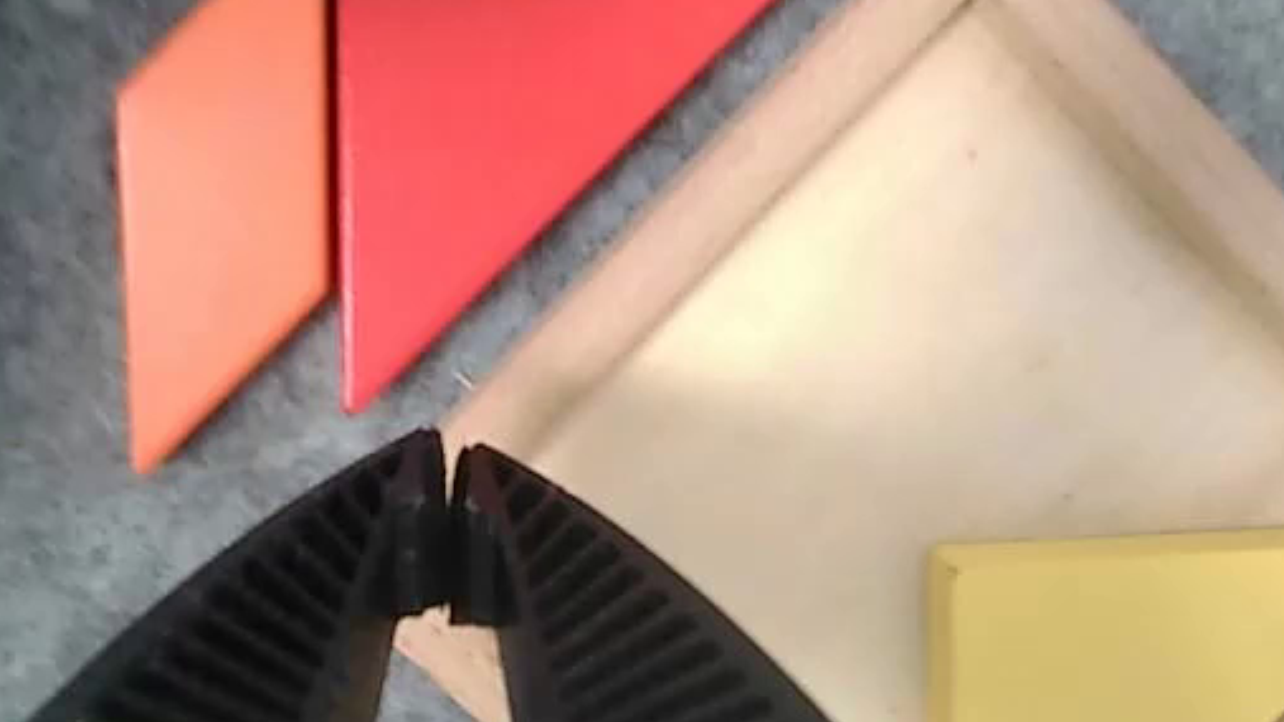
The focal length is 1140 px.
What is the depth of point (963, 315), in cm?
15.4
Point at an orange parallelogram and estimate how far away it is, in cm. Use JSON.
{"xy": [219, 178], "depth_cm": 14.0}
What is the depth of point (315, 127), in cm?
14.0
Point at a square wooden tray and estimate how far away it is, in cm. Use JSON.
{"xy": [712, 191], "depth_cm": 15.0}
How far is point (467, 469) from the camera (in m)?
0.13
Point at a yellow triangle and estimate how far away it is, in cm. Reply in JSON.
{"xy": [1107, 685], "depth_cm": 15.6}
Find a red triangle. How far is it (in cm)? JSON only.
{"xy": [538, 62], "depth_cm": 14.0}
